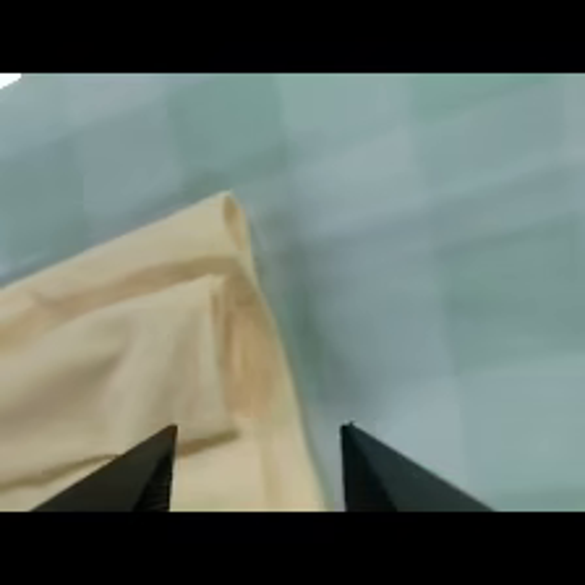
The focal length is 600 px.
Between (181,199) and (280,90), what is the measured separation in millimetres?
53

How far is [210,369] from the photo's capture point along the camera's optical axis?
0.219m

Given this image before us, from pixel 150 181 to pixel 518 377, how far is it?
0.148 meters

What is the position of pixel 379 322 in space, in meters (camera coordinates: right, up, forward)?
(0.042, 0.001, 0.199)

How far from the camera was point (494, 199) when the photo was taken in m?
0.186

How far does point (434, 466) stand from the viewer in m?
0.195

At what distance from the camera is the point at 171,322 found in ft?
0.737

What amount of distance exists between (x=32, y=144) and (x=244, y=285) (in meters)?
0.112

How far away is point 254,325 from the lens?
21.6 centimetres

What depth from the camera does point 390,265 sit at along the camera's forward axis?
0.648 ft

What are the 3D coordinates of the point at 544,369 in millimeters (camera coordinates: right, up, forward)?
(88, -14, 182)

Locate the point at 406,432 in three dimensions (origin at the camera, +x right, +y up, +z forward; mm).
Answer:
(50, -35, 198)

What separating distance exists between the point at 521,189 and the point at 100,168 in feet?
0.504

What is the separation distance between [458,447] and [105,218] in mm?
155

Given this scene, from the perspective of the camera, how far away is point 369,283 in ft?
0.657

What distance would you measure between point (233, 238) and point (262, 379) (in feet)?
0.170

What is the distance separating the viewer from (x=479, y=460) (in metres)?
0.190

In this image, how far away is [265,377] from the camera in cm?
21.5
